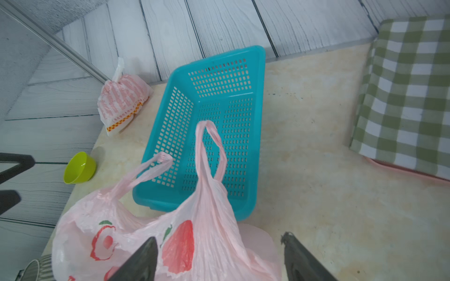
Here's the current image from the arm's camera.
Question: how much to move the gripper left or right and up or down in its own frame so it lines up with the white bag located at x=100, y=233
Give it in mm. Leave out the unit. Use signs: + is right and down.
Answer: -170, 108

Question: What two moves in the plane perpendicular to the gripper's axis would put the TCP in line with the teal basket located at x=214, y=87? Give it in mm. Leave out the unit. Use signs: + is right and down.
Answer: -24, -35

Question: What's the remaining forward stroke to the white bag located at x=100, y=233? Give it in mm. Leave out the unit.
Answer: 82

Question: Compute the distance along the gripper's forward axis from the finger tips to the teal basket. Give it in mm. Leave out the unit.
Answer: 397

